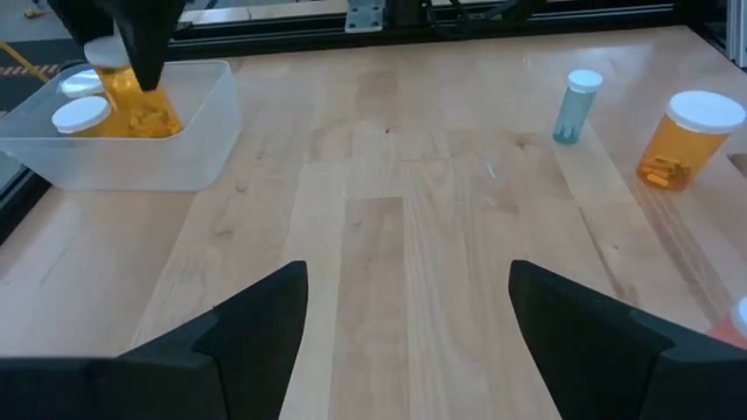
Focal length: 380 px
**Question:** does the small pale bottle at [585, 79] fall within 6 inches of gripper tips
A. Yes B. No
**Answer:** B

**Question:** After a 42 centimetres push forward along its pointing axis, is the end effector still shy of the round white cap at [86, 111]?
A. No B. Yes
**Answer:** A

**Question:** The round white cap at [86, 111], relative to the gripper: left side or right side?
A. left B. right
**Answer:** A

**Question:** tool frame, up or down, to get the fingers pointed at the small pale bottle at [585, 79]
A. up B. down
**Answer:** A

